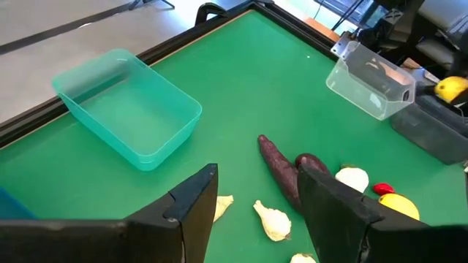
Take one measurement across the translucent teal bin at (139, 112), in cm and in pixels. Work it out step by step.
Physical size: about 13.4 cm
Edges: (98, 136), (152, 69)
Size in the image = sqrt((152 - 98)^2 + (136 - 69)^2) = 86 px
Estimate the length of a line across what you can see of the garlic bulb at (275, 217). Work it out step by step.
Physical size: about 3.6 cm
Edges: (262, 224), (285, 213)
Size in the image = sqrt((285 - 262)^2 + (224 - 213)^2) = 25 px
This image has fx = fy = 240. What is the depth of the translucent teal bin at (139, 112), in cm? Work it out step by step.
Depth = focal length * physical size / size in the image = 240 * 13.4 / 86 = 37.4 cm
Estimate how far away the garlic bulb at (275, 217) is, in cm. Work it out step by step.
Depth = focal length * physical size / size in the image = 240 * 3.6 / 25 = 34.6 cm
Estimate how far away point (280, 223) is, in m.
0.338
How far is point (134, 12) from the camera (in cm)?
183.5
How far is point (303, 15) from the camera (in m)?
0.782
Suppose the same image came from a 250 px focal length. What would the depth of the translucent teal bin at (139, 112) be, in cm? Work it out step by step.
Depth = focal length * physical size / size in the image = 250 * 13.4 / 86 = 39.0 cm
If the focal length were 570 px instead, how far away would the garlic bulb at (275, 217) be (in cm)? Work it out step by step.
Depth = focal length * physical size / size in the image = 570 * 3.6 / 25 = 82.1 cm
